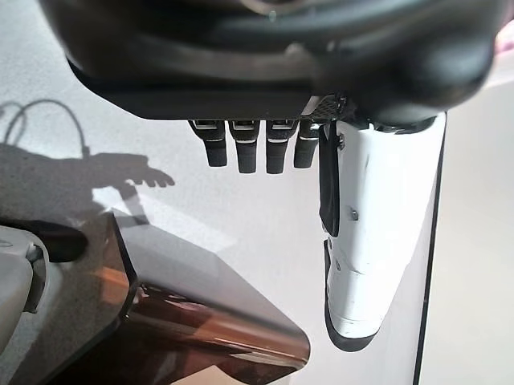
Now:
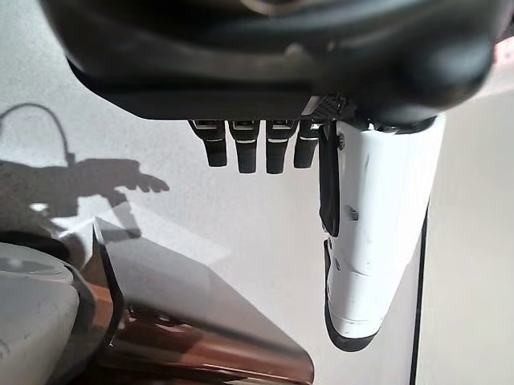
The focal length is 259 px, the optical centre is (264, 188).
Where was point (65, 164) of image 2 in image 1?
[82, 157]
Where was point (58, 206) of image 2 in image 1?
[76, 197]
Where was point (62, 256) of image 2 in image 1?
[81, 243]
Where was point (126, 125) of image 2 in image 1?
[137, 121]
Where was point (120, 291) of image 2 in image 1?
[135, 272]
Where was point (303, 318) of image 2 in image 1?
[307, 306]
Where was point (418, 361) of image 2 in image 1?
[422, 351]
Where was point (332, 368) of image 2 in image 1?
[336, 354]
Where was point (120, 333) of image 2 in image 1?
[134, 306]
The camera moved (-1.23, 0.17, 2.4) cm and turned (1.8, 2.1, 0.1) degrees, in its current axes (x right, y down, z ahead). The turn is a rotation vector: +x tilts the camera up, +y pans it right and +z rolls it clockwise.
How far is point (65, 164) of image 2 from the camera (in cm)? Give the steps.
Match in image 1: (82, 157)
Lens distortion: small
With the camera's turn undone = (82, 157) rotated by (-1.8, -2.1, -0.1) degrees = (68, 165)
Disparity in x = 68 − 65 = 3 px, too small to triangulate
Depth ≈ 45.3 cm
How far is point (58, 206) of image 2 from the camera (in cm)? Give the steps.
Match in image 1: (76, 197)
Lens distortion: small
With the camera's turn undone = (76, 197) rotated by (-1.8, -2.1, -0.1) degrees = (61, 206)
Disparity in x = 61 − 58 = 3 px, too small to triangulate
Depth ≈ 44.4 cm
